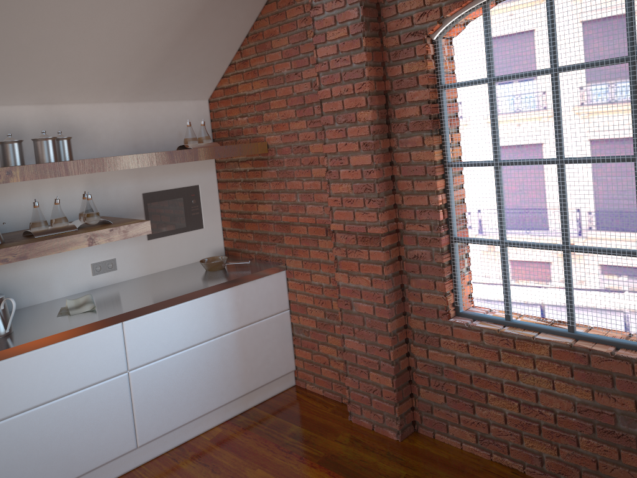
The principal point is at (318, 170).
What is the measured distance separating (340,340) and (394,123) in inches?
56.5

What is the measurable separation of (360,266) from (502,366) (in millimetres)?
879

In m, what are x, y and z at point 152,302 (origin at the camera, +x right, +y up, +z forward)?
(-0.95, -0.75, 3.12)

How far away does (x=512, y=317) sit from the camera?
8.90 ft

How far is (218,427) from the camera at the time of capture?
3.36 metres

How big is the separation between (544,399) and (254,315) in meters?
1.80

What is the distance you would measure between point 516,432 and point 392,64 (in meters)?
1.95

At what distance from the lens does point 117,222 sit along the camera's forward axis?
3.19m

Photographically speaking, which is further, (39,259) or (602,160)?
(39,259)

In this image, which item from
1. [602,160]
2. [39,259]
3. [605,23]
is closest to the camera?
[602,160]

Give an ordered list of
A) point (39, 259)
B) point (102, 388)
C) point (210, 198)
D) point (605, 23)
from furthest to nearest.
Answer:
point (605, 23) > point (210, 198) > point (39, 259) > point (102, 388)

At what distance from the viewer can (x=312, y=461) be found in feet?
9.55

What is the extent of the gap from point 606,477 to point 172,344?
7.41 ft

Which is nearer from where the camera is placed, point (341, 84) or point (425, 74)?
point (425, 74)

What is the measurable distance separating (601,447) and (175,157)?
8.50 feet

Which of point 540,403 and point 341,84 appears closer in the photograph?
point 540,403

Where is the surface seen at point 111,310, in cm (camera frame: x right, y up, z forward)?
(-115, -78, 303)

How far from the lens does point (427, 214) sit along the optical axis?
9.43 feet

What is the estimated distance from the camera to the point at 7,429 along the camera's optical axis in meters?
2.55

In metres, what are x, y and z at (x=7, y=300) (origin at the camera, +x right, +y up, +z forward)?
(-1.82, -0.76, 3.21)

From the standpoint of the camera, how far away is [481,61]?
6.07 metres

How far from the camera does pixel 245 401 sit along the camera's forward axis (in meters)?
3.52

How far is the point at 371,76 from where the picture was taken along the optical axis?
2.92 m
